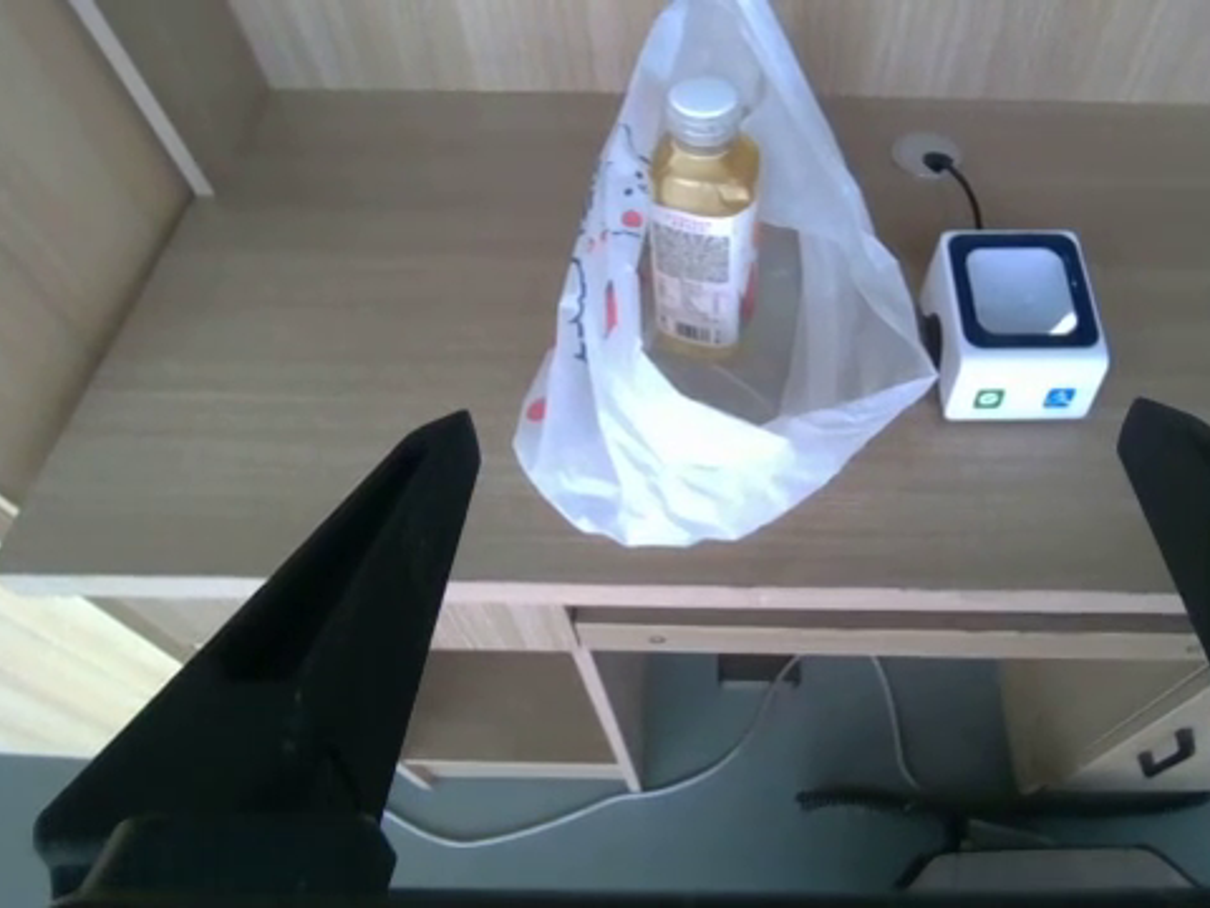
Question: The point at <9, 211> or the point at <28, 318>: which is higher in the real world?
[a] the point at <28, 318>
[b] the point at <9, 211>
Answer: [b] the point at <9, 211>

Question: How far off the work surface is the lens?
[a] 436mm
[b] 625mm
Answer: [a] 436mm

